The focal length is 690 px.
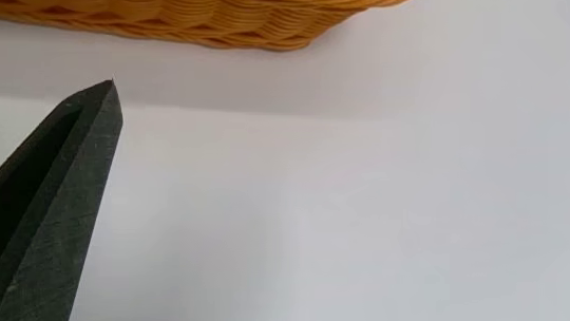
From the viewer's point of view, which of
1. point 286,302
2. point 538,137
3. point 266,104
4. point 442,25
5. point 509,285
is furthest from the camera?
point 442,25

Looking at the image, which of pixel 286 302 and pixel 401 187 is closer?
pixel 286 302

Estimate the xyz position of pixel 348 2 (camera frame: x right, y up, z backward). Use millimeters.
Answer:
(28, 69, -294)

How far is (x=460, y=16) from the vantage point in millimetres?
420

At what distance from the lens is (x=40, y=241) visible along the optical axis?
87mm

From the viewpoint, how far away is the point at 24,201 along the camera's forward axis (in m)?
0.094

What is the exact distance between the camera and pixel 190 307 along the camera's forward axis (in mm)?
302

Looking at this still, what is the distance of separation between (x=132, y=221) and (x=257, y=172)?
0.210ft

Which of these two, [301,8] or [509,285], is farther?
[509,285]

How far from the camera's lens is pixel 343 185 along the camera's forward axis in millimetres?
345

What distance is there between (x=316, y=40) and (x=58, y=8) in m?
0.137

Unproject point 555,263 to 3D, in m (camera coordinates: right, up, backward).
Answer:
(0.140, -0.053, -0.347)

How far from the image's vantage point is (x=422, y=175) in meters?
0.357

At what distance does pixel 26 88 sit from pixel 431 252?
0.697 ft

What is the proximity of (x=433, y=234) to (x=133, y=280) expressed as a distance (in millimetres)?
146

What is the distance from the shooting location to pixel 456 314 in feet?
1.061

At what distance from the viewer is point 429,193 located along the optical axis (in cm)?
35.3

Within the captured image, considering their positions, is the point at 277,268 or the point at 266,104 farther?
the point at 266,104

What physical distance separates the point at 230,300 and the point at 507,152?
176 millimetres

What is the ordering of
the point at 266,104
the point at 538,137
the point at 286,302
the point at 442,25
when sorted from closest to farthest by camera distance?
the point at 286,302 → the point at 266,104 → the point at 538,137 → the point at 442,25

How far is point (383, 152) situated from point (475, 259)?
0.234ft

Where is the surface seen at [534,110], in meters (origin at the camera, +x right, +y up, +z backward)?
(0.147, 0.030, -0.395)

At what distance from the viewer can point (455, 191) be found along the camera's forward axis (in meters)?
0.356
